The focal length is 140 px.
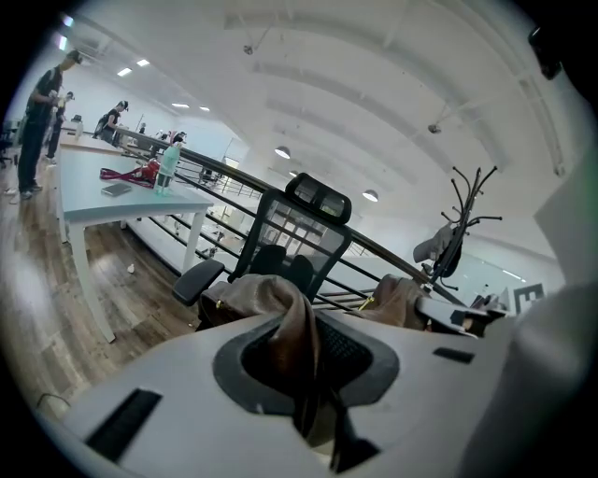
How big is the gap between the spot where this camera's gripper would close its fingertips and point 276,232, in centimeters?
58.3

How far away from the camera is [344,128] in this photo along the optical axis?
10.120 feet

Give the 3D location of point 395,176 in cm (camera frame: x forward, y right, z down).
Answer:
(361.0, 288.7, -189.3)

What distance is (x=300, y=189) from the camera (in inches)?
26.45

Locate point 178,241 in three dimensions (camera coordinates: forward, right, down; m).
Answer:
(1.038, -1.095, 0.021)

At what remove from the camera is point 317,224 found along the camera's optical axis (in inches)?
27.67

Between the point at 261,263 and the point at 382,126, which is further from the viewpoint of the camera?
the point at 382,126

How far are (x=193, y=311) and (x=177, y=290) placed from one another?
0.81 meters

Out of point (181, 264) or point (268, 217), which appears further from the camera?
point (181, 264)

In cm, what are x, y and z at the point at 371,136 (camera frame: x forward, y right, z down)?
(289.2, 179.2, -260.0)

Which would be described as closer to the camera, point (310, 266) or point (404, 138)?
point (310, 266)

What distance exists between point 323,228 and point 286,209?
21.0cm

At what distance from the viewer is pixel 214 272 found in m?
0.44

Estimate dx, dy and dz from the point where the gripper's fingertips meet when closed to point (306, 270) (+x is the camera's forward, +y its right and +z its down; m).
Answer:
(0.596, 0.019, 0.107)

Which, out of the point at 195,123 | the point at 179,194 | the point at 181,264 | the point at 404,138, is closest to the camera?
the point at 179,194

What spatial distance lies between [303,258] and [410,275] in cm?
92.7

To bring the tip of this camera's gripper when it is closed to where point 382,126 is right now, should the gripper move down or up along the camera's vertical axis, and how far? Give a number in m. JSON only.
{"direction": "up", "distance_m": 2.616}

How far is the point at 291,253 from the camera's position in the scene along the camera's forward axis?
69.2 cm

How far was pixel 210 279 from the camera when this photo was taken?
39.9 centimetres

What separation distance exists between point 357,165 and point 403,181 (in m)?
1.55

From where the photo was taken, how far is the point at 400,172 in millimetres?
3353

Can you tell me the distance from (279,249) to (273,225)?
122 mm

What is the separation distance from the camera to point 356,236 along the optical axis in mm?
894

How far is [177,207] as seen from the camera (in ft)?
1.82

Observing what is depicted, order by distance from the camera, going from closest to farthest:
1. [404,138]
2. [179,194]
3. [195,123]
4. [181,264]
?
[179,194] < [181,264] < [404,138] < [195,123]

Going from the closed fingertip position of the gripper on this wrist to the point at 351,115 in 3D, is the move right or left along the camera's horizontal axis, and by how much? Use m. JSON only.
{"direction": "right", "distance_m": 1.198}

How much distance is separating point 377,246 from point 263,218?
77.7cm
